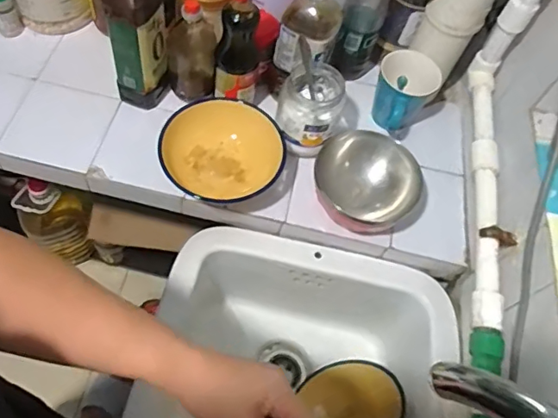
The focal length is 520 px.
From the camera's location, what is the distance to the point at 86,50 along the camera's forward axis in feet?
2.994

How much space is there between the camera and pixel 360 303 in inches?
35.09

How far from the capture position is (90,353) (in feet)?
1.259

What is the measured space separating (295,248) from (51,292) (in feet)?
1.458

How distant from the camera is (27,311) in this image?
14.31 inches

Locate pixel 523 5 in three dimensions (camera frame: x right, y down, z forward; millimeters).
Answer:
(298, -253, 653)

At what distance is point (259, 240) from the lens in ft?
2.539

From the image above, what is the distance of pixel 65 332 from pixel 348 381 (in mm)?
561

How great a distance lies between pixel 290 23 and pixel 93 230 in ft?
2.162

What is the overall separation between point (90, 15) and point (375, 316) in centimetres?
70.7

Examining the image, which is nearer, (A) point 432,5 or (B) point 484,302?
(B) point 484,302

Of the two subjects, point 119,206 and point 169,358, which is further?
point 119,206

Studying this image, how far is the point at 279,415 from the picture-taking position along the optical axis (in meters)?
0.413

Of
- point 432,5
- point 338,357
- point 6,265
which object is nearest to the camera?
point 6,265

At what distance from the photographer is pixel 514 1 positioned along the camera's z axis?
2.171 ft

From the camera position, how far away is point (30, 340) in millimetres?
366

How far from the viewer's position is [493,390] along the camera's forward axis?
1.065 ft

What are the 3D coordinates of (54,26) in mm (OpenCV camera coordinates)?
(-396, -321, 850)

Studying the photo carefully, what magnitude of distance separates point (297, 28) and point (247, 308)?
1.542 feet

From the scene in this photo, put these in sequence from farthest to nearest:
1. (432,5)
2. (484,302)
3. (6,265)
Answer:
1. (432,5)
2. (484,302)
3. (6,265)

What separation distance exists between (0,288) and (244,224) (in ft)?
1.454

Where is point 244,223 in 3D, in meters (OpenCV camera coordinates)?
(-0.054, 0.020, 0.770)

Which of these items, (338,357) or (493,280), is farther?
(338,357)
